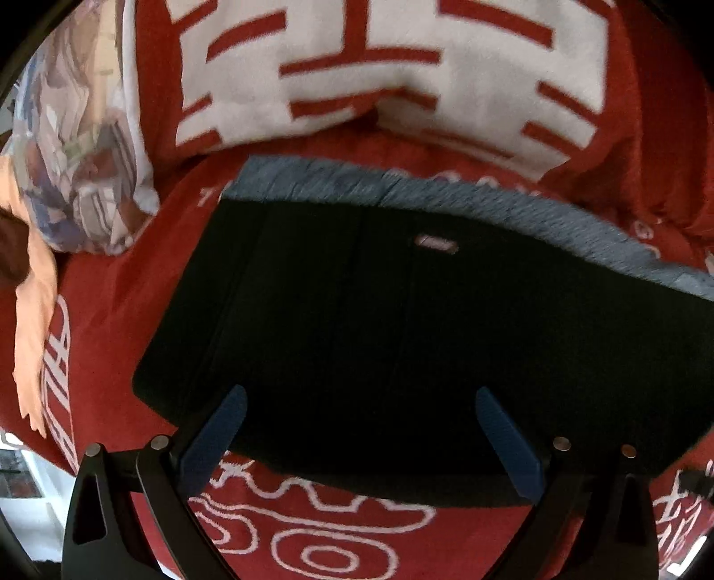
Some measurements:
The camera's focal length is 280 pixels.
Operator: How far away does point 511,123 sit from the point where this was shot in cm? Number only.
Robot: 13.4
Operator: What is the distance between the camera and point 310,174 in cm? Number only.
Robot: 15.6
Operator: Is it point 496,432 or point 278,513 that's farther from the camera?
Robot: point 278,513
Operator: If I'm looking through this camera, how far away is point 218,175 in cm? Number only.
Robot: 19.3
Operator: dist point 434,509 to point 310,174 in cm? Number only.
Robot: 19.4
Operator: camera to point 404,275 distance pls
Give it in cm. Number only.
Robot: 12.5
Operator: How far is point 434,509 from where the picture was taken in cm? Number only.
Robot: 9.5
